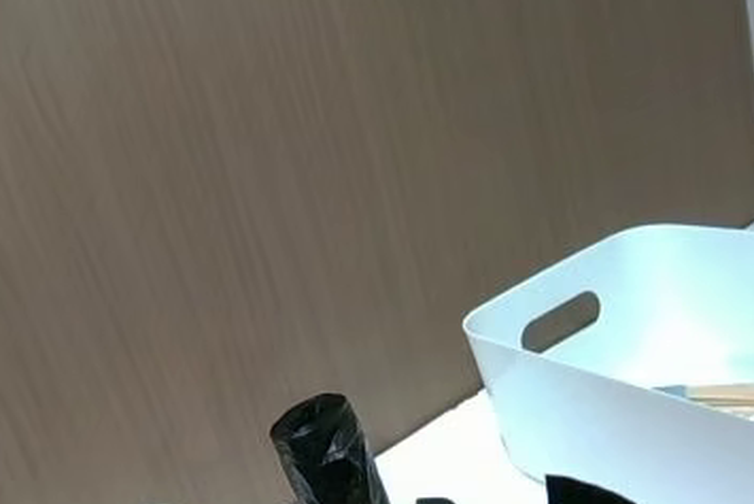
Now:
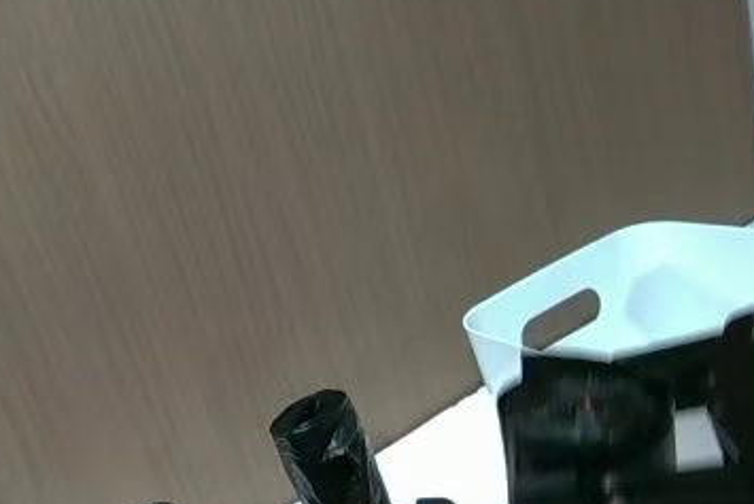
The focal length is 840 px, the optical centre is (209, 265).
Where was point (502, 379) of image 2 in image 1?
[502, 382]
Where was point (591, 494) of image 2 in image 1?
moved
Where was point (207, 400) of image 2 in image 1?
[207, 403]
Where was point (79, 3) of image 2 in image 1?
[79, 6]
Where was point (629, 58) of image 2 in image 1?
[629, 60]
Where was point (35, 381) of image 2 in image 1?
[35, 384]
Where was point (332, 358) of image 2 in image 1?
[332, 360]
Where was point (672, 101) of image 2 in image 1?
[672, 103]
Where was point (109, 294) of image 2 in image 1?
[109, 297]
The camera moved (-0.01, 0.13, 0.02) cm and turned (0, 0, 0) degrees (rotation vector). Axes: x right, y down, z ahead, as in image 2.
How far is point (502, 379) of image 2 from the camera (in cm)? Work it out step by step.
Match in image 1: (502, 382)
Lens distortion: small
With the camera's turn undone = (502, 382) rotated by (0, 0, 0) degrees = (502, 382)
Shift in y = 382 - 379 = 3 px, too small to triangulate
Estimated depth ≈ 53.8 cm
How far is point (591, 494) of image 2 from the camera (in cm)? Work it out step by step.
Match in image 1: it moved, so can't triangulate
Estimated depth ≈ 22.4 cm
